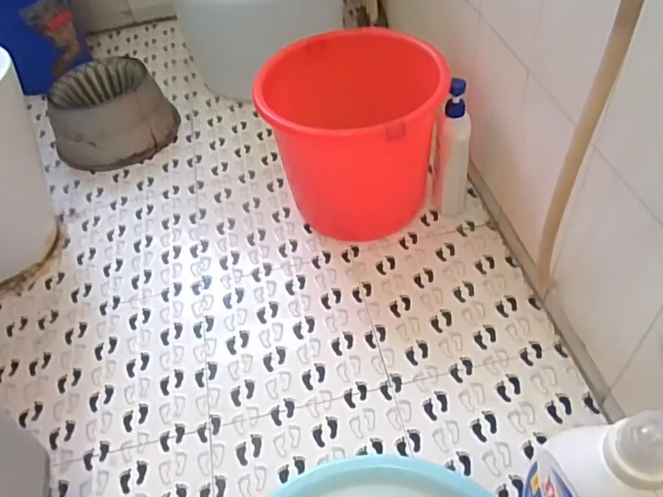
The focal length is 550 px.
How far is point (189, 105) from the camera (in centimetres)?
147.9

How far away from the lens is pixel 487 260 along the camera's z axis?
1.037 m

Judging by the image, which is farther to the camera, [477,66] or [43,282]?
[43,282]

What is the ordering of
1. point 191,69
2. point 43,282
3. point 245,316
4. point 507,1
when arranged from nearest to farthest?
1. point 507,1
2. point 245,316
3. point 43,282
4. point 191,69

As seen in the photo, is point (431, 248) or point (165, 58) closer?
point (431, 248)

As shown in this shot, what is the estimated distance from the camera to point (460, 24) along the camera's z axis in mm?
1062

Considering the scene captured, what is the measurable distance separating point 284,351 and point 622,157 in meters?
0.601

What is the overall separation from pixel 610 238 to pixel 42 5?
4.872 ft

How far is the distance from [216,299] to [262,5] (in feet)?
2.788

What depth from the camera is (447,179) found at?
1.061m

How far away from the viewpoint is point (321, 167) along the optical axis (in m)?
1.044

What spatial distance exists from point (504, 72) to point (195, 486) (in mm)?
815

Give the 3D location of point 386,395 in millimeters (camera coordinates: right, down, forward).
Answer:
(88, 236, 887)

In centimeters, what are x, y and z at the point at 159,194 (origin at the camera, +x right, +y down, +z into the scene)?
(-39.3, -12.4, 126.6)

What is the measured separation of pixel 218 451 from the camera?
33.93 inches

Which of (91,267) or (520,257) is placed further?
(91,267)

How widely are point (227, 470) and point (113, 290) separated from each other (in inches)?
17.76

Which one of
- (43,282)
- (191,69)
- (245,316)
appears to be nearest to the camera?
(245,316)

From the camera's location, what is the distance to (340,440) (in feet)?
2.786

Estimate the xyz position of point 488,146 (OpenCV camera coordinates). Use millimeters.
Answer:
(299, -195, 1055)

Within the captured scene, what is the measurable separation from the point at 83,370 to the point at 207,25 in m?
0.959

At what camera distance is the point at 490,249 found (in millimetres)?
1053

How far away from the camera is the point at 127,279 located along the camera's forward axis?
3.643 ft
